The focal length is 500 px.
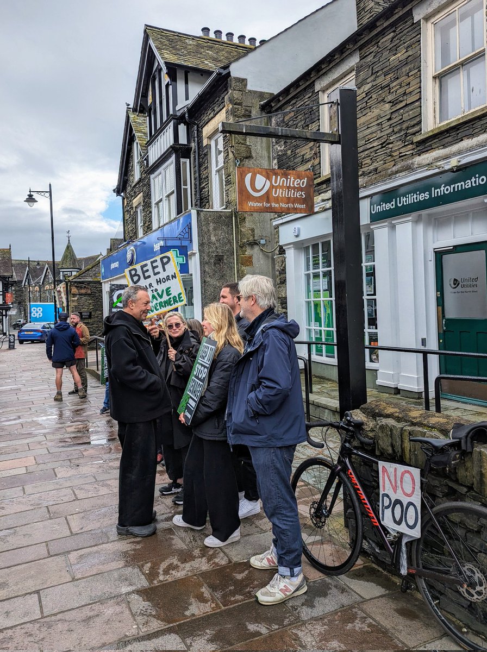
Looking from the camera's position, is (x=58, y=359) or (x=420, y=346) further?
(x=58, y=359)

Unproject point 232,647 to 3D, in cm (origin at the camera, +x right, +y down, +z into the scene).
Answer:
(-6, 169, 263)

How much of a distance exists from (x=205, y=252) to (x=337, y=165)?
326 inches

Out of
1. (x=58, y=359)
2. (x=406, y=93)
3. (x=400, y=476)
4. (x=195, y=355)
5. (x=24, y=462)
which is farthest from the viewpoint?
(x=58, y=359)

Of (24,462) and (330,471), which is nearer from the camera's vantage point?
(330,471)

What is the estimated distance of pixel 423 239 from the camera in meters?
7.46

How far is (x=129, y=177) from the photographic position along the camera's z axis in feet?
71.0

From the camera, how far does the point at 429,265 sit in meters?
7.50

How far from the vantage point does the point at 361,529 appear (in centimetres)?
303

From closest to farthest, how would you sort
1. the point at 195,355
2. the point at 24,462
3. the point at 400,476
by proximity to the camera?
the point at 400,476 < the point at 195,355 < the point at 24,462

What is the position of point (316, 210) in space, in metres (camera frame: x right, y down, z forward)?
(1.38, -2.20, 9.54)

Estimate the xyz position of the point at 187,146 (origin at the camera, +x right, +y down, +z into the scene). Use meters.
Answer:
(-1.59, -5.09, 14.21)

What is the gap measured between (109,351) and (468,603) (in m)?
2.94

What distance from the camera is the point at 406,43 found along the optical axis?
7.50 meters

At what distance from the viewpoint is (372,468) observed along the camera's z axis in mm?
3340

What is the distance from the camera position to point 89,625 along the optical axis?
2.87 m

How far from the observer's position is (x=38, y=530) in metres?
4.25

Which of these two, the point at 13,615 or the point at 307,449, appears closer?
the point at 13,615

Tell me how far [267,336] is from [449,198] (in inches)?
194

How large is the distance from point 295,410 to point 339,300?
108 centimetres

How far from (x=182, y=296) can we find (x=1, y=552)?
12.1 feet

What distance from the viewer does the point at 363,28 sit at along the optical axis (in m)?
8.13

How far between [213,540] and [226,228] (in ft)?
30.1
